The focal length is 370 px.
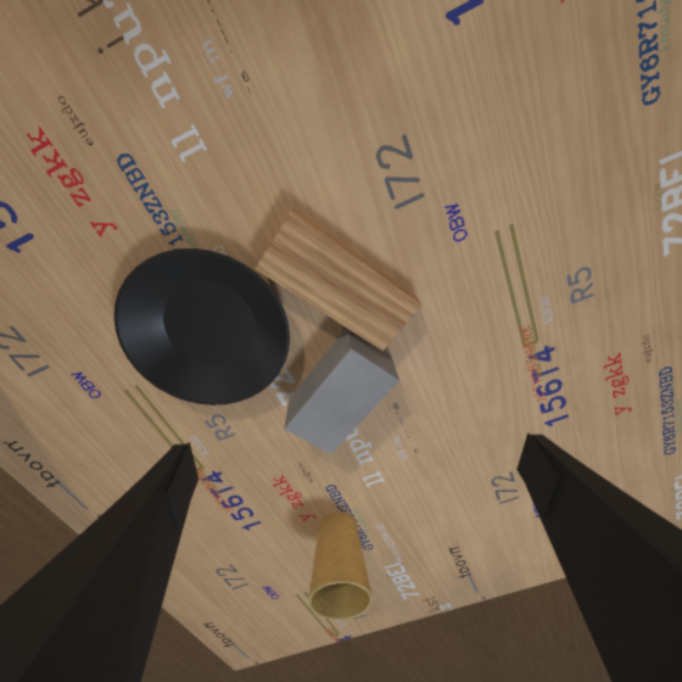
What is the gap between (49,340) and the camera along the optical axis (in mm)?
336

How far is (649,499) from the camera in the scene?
0.457 m

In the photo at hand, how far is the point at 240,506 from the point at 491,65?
480 mm

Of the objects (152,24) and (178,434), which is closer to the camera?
(152,24)

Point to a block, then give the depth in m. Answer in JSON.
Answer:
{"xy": [337, 280], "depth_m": 0.294}

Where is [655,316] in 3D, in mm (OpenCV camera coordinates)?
(295, -23, 348)

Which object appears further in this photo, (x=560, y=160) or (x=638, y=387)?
(x=638, y=387)

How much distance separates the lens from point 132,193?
286 mm

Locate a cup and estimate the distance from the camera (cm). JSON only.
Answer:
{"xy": [339, 568], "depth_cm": 37.6}

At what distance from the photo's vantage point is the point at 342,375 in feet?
1.014

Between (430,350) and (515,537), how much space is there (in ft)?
1.011

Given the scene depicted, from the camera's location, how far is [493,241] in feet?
1.023

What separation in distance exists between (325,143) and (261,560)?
48.7cm

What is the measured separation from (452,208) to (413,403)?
190 mm

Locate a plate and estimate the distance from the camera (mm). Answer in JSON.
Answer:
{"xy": [201, 326], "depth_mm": 332}

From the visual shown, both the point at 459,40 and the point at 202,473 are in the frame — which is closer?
the point at 459,40

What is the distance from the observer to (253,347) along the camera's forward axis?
13.42 inches

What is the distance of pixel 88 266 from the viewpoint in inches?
12.15

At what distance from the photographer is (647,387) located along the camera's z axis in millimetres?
383

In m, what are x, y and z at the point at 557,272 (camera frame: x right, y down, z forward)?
(0.190, -0.060, 0.326)
